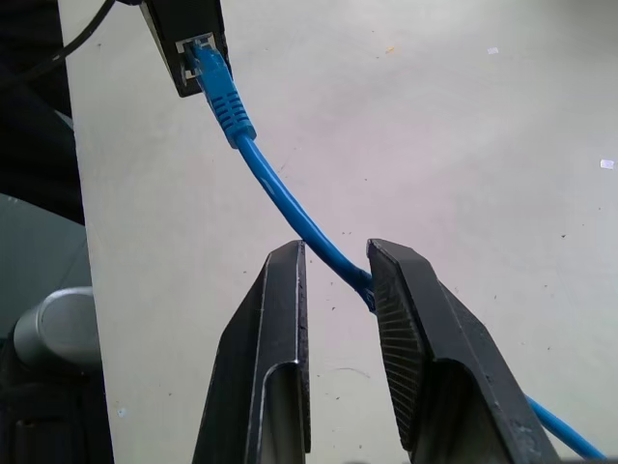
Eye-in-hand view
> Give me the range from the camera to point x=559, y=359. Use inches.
6.3
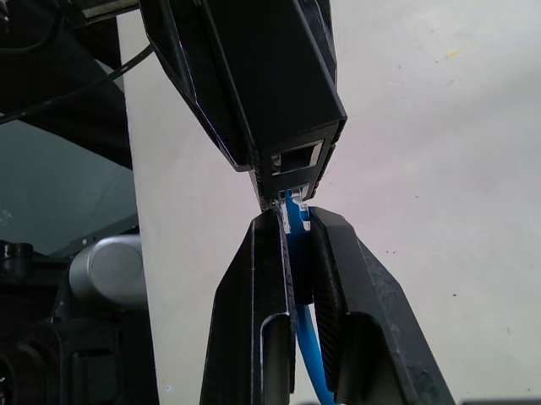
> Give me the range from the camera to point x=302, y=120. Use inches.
2.8
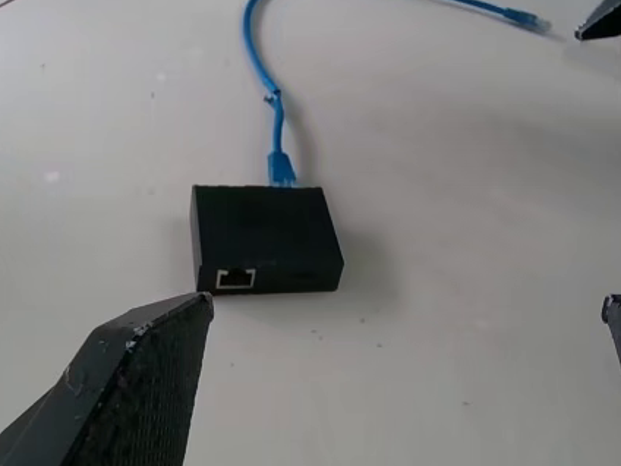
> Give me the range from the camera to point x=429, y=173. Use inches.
11.6
